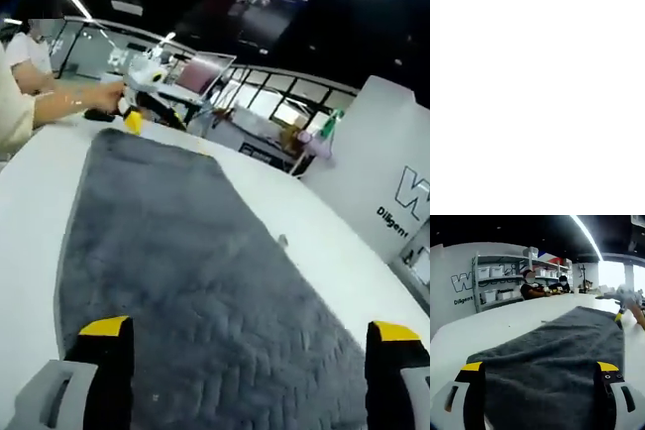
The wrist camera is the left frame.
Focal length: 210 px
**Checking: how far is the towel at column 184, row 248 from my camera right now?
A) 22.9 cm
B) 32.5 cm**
A) 22.9 cm

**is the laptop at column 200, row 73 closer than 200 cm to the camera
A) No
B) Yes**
B) Yes

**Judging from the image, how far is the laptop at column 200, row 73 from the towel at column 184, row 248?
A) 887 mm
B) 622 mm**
A) 887 mm

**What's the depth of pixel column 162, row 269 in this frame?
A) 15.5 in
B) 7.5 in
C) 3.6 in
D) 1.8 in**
B) 7.5 in

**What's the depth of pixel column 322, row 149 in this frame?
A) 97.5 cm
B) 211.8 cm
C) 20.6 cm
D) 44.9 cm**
B) 211.8 cm

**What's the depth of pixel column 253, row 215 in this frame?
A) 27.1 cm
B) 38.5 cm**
B) 38.5 cm

